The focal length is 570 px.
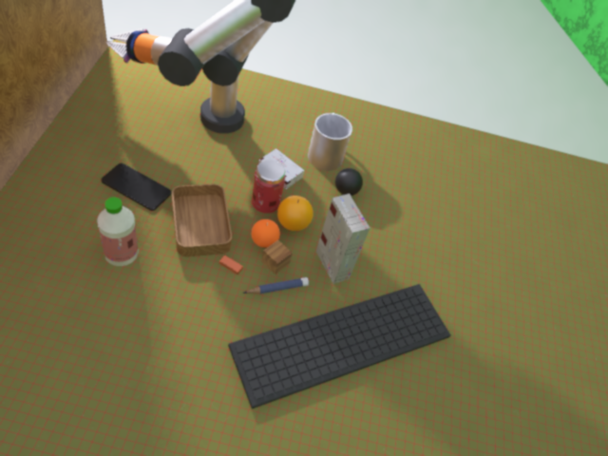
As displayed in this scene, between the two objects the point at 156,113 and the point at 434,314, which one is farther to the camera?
the point at 156,113

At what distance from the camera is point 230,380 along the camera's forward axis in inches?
40.82

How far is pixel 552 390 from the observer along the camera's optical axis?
1.13 metres

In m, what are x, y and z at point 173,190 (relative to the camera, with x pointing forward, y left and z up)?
(1.240, 0.287, 0.082)

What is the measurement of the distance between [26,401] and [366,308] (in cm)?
64.4

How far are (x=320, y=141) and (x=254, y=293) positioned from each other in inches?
16.25

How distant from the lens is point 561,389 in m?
1.14

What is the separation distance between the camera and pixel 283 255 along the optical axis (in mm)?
1174

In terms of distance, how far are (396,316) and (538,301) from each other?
349mm

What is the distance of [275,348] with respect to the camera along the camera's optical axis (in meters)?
1.07

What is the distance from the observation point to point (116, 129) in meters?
1.37

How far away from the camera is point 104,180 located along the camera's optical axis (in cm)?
126.2

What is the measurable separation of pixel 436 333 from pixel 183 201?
61.6cm

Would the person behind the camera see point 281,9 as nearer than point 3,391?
No

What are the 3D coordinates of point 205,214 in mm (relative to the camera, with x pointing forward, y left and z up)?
(1257, 219, 31)

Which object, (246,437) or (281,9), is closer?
(246,437)

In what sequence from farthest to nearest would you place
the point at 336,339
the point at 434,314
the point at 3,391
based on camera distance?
the point at 434,314
the point at 336,339
the point at 3,391

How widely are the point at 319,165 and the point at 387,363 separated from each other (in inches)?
20.56

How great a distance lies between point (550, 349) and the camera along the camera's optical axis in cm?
119.0

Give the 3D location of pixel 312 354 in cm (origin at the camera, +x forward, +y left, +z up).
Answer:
(107.9, -1.5, -24.2)

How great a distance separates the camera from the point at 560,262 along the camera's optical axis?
52.84 inches

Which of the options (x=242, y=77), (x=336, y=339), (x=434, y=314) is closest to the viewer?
(x=336, y=339)

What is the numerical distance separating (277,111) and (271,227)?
43.9 cm
